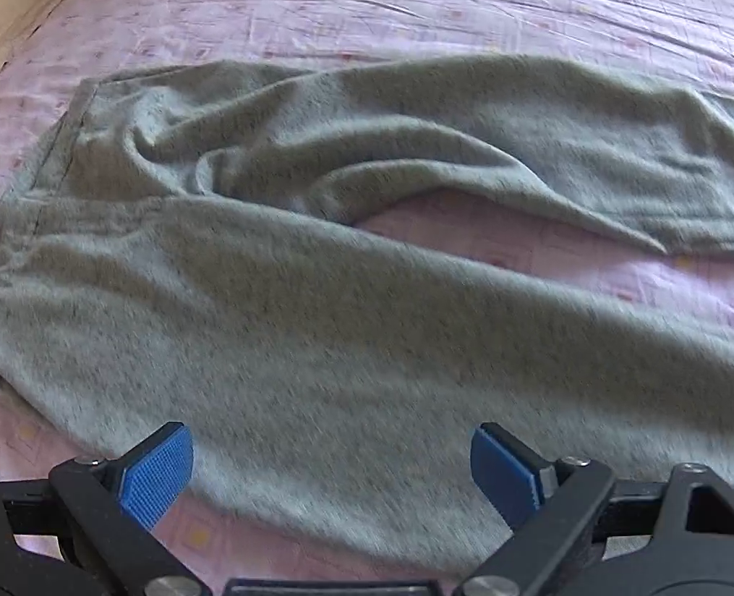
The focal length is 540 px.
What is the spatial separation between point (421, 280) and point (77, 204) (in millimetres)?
282

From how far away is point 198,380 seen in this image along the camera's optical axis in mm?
324

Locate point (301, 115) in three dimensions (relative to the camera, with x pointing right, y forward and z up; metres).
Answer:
(-0.047, 0.382, 0.134)

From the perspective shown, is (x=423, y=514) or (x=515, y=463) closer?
(x=515, y=463)

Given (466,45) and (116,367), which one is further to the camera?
(466,45)

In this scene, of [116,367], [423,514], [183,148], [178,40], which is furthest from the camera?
[178,40]

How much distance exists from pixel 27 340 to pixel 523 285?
0.350 m

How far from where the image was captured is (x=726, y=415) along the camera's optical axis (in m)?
0.252

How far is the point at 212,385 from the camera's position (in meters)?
0.322

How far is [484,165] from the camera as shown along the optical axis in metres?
0.353

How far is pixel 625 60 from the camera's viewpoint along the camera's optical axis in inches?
15.80

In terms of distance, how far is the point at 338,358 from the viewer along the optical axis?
0.312 m

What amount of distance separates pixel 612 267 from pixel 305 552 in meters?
0.246

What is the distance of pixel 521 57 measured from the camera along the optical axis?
15.02 inches

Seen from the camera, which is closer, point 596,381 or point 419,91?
point 596,381

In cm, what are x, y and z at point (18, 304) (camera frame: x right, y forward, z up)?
(-26.9, 36.1, -0.4)

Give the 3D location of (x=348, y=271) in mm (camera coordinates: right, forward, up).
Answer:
(-11, 326, 16)

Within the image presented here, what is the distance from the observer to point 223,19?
52.8 centimetres

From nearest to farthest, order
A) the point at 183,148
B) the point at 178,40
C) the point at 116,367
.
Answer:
the point at 116,367 → the point at 183,148 → the point at 178,40

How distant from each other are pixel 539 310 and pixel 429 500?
121 mm

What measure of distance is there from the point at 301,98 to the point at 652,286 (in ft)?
0.908

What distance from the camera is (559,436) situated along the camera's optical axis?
0.270 m

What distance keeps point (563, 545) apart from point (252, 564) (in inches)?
10.02
